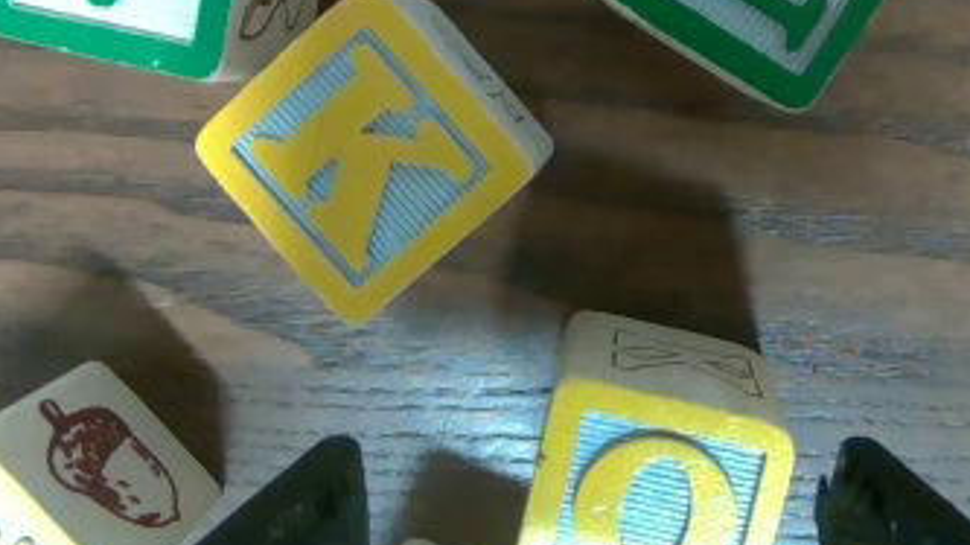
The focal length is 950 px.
**Which direction, left or right as seen by the camera, moves the wooden block at (377, 144) horizontally farther from the cube at (668, 444)?
[1] left
[2] right**
1

**If a waterline drawn on the image rose steadily from its bottom edge, which of the wooden block at (377, 144) or the cube at (668, 444) would it reach last?
[1] the cube
[2] the wooden block**
2

**A robot computes the horizontal offset from the wooden block at (377, 144) to the cube at (668, 444) in image pixels, with x increasing rightward. Is that offset negative or positive?
[1] negative
[2] positive**
2

